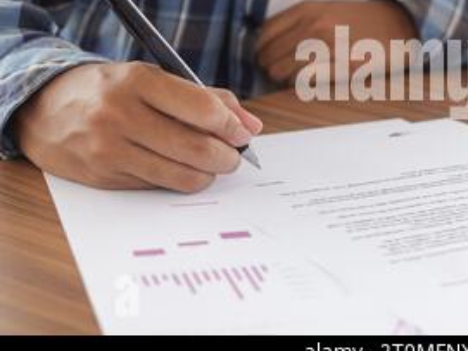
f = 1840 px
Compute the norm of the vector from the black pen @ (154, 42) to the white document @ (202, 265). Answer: 6.4 in
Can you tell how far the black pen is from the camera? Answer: 39.3 in
